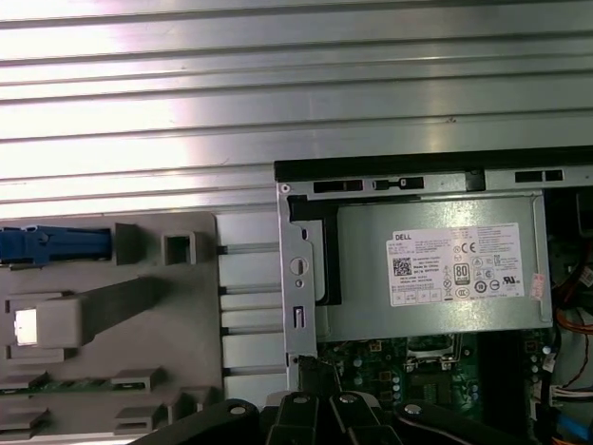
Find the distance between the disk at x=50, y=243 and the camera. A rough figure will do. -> about 10 in
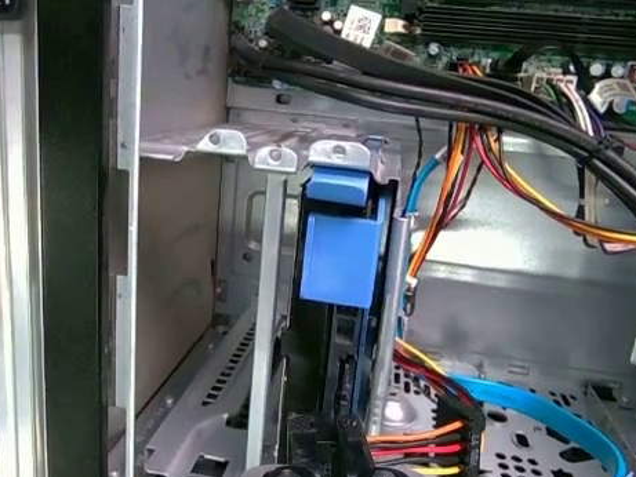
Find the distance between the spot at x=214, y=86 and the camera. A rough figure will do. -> about 11 in
